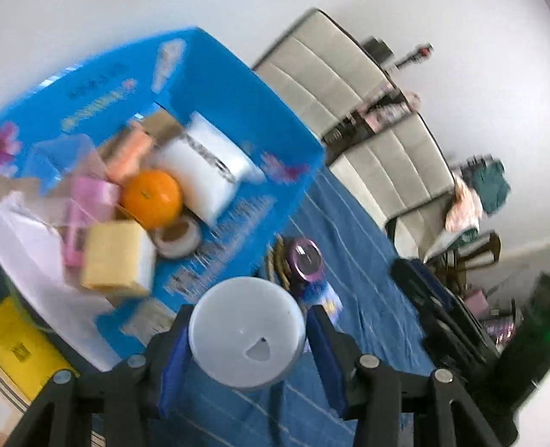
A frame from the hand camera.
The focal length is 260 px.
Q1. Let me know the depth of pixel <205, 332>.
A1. The camera is 9.3 cm from pixel <205, 332>.

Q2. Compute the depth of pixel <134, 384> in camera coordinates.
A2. I'd estimate 5.7 cm.

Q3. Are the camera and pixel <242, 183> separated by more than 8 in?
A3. yes

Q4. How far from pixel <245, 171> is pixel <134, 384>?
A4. roughly 26.4 cm

